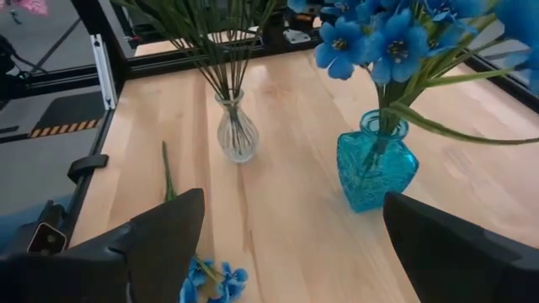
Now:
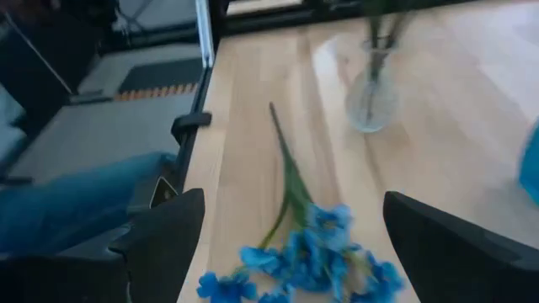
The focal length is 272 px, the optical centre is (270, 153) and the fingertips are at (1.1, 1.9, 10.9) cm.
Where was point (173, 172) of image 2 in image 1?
[65, 214]
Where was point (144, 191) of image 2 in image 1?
[22, 238]
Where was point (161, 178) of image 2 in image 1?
[42, 224]
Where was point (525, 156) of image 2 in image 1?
[340, 173]
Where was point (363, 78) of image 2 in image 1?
[226, 121]
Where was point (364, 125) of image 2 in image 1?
[236, 157]
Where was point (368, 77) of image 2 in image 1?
[229, 119]
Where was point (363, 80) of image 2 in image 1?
[227, 122]
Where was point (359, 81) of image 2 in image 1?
[224, 123]
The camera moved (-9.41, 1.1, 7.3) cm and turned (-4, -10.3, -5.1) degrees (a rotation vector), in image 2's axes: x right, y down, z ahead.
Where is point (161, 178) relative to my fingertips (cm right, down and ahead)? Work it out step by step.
Same point in image 1: (42, 224)
Lens distortion: small
Corrected for the turn = (42, 224) rotated by (4, 10.3, 5.1) degrees = (113, 181)
Disparity in x = 113 − 161 = -48 px
Pixels from centre = 113 − 270 = -157 px
Depth = (focal length × move right − pixels from centre × move ahead) / disparity = (272 × (-9.41) − (-157) × 7.3) / (-48) = (-2559.52 − (-1146.1)) / (-48) = -1413.42 / (-48) = 29.4 cm
Right of the camera ≈ -11.9 cm
Down from the camera ≈ 2.8 cm
From the fingertips = (right, down, depth) − fingertips = (-11.9, 2.8, 29.4) − (1.1, 1.9, 10.9) = (-13.0, 0.9, 18.5) cm
If I closed now, would that point be between the fingertips? no
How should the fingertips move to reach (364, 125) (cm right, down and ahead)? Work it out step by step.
Same point in image 1: (236, 157)
Lens distortion: small
Corrected for the turn = (236, 157) rotated by (4, 10.3, 5.1) degrees = (286, 137)
Disparity in x = 286 − 364 = -78 px
Pixels from centre = 286 − 270 = 16 px
Depth = (focal length × move right − pixels from centre × move ahead) / disparity = (272 × (-9.41) − 16 × 7.3) / (-78) = (-2559.52 − 116.8) / (-78) = -2676.32 / (-78) = 34.3 cm
Right of the camera = (x − centre x) × depth / focal length = (364 − 270) × 34.3 / 272 = 11.9 cm
Down from the camera = (y − centre y) × depth / focal length = (125 − 153) × 34.3 / 272 = -3.5 cm
From the fingertips = (right, down, depth) − fingertips = (11.9, -3.5, 34.3) − (1.1, 1.9, 10.9) = (10.8, -5.4, 23.4) cm
If I closed now, would that point be between the fingertips? no
